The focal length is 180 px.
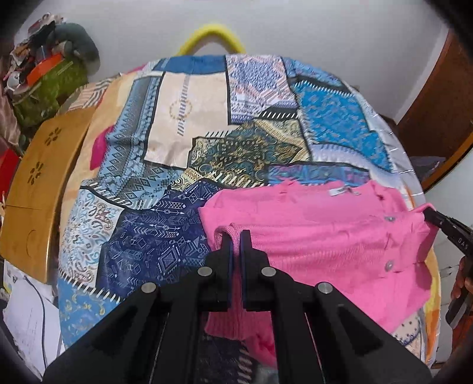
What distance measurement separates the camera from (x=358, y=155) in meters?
0.288

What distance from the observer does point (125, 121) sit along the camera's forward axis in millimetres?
310

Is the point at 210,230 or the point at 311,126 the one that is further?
the point at 311,126

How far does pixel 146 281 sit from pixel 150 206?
10.8cm

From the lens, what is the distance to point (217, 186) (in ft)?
0.788

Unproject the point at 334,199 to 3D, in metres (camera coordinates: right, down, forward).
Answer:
(0.128, 0.012, 0.215)

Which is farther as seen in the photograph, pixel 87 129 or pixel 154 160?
pixel 87 129

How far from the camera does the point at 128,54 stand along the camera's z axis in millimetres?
838

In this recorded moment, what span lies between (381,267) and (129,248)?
302mm

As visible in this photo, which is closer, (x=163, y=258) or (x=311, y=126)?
(x=163, y=258)

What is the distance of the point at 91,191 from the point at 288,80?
521mm

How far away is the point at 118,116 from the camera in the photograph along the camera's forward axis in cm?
31.7

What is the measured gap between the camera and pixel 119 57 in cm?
83.0

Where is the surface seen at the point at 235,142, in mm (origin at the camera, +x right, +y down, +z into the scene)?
(-3, -88, 324)

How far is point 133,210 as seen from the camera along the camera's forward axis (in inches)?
9.22

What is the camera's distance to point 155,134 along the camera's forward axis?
0.313 meters

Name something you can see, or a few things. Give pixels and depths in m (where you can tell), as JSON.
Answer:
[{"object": "curved yellow foam tube", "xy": [213, 32]}, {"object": "pink cardigan", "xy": [310, 236], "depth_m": 0.162}]

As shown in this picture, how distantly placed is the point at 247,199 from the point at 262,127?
0.189 metres
